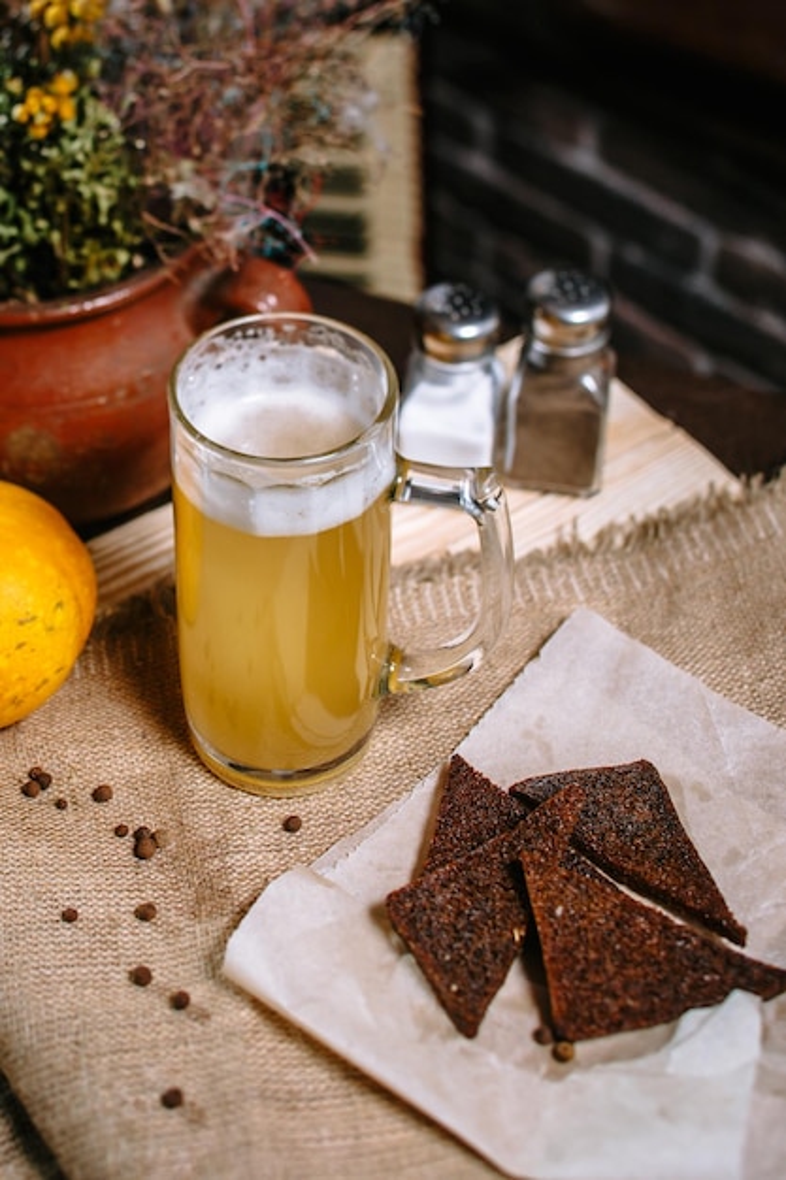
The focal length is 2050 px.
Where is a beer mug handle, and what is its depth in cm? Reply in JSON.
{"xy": [492, 572], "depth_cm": 68.1}
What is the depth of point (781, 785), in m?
0.689
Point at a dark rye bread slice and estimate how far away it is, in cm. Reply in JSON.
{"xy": [639, 839], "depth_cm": 66.4}
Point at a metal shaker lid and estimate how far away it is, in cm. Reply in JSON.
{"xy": [568, 311], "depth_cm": 80.4}
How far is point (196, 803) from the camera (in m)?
0.700
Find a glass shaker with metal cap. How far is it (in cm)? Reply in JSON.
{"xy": [558, 389], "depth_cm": 82.3}
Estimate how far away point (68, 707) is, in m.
0.734
